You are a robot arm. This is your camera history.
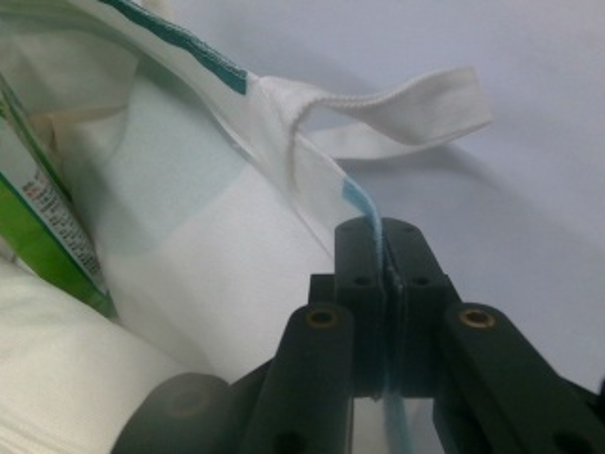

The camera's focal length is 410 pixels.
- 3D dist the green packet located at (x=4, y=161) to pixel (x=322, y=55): 18.5 cm
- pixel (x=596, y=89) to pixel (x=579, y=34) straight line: 4.0 cm
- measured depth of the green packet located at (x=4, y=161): 14.6 cm
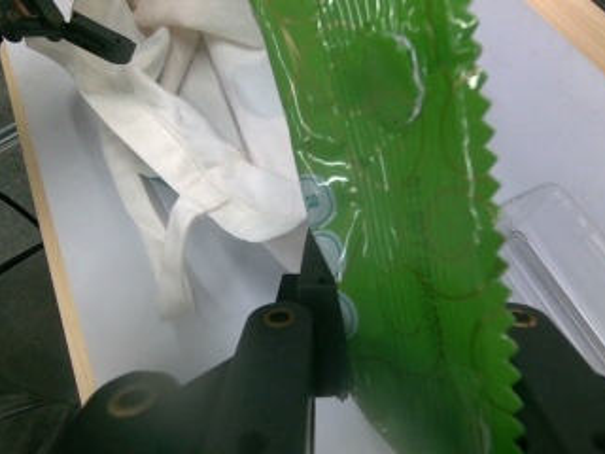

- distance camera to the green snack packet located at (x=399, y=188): 6.4 cm
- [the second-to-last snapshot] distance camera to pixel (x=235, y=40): 29.4 cm
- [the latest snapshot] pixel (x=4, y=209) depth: 124.2 cm
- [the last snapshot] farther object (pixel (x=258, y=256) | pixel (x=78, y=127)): pixel (x=78, y=127)
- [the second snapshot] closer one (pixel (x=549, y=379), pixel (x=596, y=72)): pixel (x=549, y=379)
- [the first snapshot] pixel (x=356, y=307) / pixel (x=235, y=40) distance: 26.8 cm
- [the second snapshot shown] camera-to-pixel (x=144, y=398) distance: 6.4 cm
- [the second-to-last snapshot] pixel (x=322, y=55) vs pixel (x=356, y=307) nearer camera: pixel (x=356, y=307)
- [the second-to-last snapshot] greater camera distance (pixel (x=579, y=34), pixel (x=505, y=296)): pixel (x=579, y=34)
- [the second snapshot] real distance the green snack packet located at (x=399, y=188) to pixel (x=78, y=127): 45.4 cm
